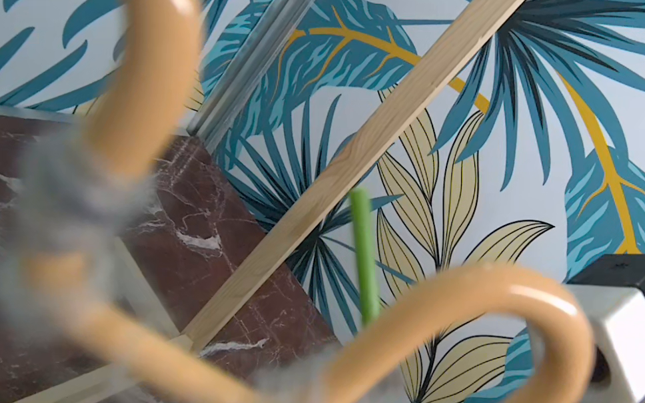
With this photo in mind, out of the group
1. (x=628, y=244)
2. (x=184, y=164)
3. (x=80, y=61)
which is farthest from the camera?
(x=184, y=164)

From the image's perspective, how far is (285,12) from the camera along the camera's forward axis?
73.6 cm

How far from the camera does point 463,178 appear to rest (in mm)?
609

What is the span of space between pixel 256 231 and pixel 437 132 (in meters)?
0.31

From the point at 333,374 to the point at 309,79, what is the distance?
2.300 ft

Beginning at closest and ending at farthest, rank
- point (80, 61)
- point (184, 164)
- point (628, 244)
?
point (628, 244)
point (80, 61)
point (184, 164)

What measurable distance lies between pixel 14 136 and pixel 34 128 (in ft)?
0.10

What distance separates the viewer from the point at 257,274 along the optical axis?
0.41m

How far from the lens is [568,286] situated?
137 mm

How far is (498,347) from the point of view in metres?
0.60

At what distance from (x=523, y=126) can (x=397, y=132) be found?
30.0 cm

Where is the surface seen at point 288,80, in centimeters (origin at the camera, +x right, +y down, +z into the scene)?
(-4.9, -18.3, 76.4)

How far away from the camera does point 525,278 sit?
2.37 inches

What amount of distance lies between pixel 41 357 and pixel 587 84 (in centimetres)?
62.6

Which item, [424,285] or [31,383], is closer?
[424,285]

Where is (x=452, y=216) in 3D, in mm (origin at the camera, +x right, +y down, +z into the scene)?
(189, 21, 619)

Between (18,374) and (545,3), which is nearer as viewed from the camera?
(18,374)

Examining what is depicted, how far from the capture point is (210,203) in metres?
0.70

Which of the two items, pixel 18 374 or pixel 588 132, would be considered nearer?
pixel 18 374

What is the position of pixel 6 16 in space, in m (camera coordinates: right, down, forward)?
(-0.320, -0.177, 0.531)

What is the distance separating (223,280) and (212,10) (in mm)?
355

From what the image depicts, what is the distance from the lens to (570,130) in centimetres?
53.3

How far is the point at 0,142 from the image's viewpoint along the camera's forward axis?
53.3 centimetres
